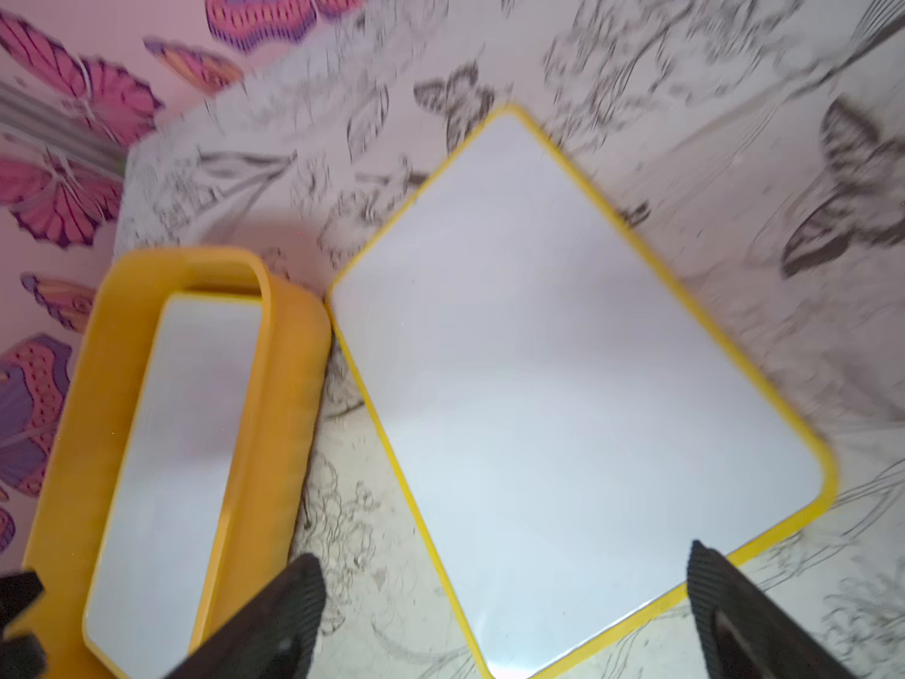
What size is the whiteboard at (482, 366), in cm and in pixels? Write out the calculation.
Physical span ≈ 30.1 cm
Endpoints: (373, 244), (678, 586)
Span in pixels = √((678 - 373)² + (586 - 244)²) = 458 px
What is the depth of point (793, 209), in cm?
20.8
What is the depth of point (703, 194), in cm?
22.8
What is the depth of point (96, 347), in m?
0.37
